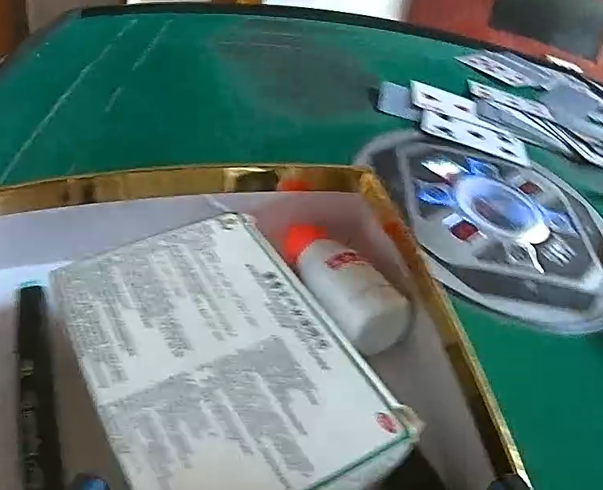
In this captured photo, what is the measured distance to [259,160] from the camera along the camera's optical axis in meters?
0.299

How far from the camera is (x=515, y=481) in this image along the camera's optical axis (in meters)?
0.089

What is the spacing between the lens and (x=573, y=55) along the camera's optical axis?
1.630 m

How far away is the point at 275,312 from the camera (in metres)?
0.139

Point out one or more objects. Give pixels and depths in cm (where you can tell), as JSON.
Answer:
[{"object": "white printed medicine box", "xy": [222, 387], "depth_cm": 11.9}, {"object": "black pen", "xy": [37, 387], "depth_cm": 15.4}, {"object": "gold-rimmed white tray", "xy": [142, 179], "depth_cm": 19.4}, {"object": "orange cap", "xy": [303, 241]}]

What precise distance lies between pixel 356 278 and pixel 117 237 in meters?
0.104

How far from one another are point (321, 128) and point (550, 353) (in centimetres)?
21.5

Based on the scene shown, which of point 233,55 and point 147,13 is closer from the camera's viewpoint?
point 233,55

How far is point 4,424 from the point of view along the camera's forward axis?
5.68 inches

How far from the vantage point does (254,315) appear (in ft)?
0.452

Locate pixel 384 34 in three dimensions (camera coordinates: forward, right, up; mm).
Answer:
(570, 101, 266)

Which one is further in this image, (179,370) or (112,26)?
(112,26)

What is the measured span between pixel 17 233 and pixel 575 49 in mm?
2014

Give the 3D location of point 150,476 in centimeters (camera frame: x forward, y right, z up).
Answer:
(9.9, -3.5, -5.2)

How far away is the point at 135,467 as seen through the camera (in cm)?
10.0

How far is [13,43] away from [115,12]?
1088 mm

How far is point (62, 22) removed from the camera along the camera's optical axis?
20.53 inches

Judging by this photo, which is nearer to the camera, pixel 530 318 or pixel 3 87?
pixel 530 318
